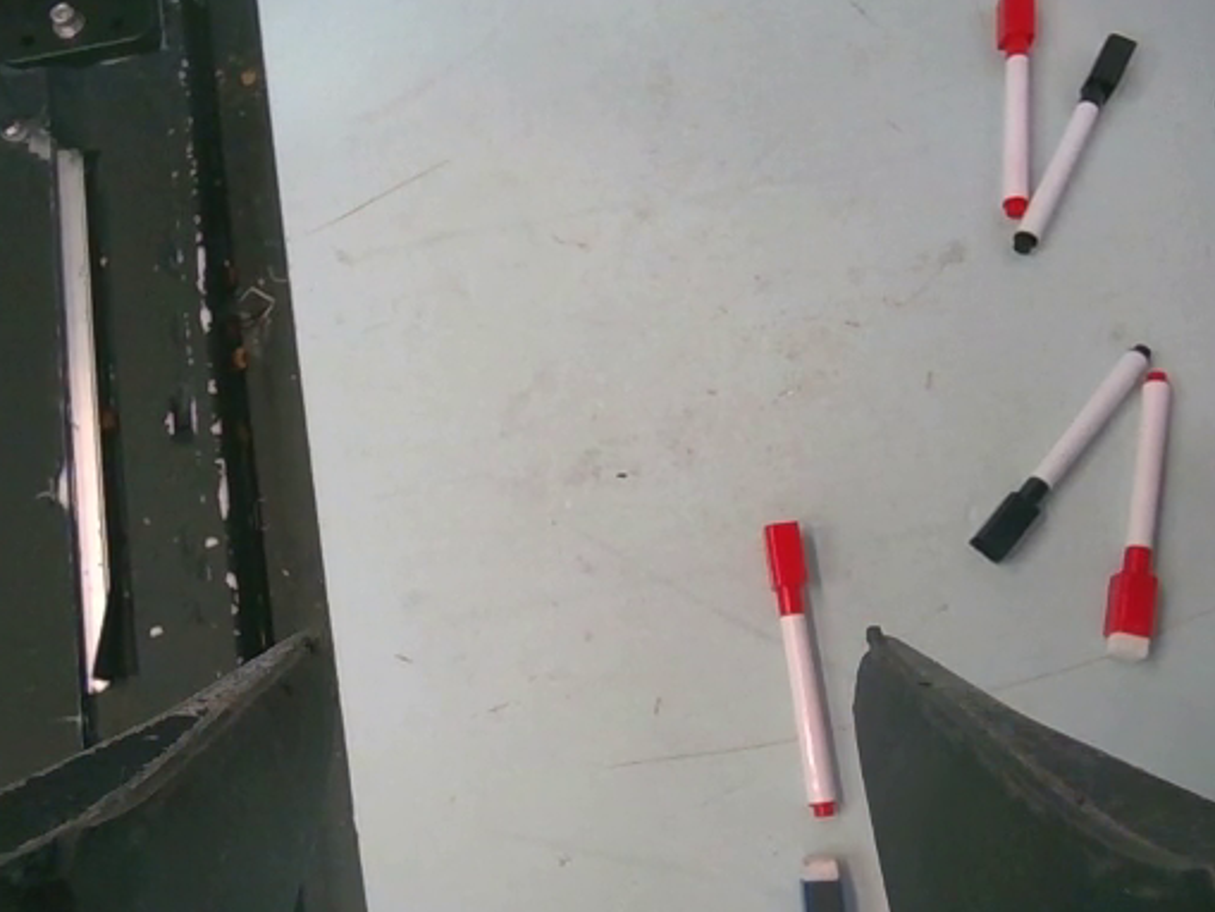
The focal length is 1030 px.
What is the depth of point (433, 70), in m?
0.45
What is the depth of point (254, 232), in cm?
43.3
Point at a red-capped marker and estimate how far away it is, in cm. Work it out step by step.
Pixel: (781, 538)
Edge pixels: (781, 524), (824, 817)
Span in pixels = sqrt((824 - 781)**2 + (817 - 524)**2) = 296 px
Physical span ~ 10.4 cm
Distance from the camera = focal length * physical span / span in pixels = 1030 * 10.4 / 296 = 36.2 cm
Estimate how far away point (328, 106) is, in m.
0.44
